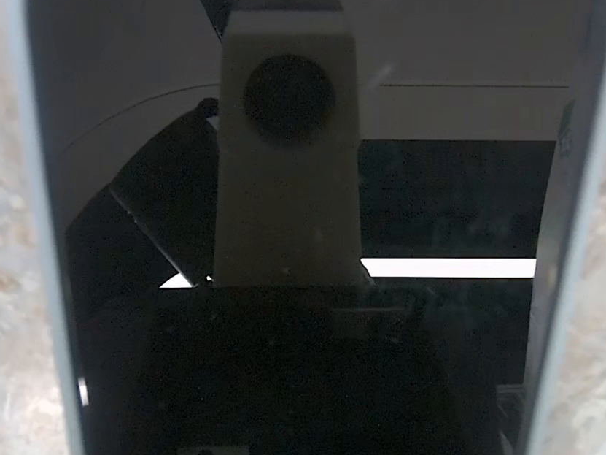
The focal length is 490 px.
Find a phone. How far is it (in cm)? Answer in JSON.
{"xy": [368, 322], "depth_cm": 8.9}
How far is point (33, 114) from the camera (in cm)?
8.1
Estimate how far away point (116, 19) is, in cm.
7.7
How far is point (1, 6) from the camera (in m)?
0.076
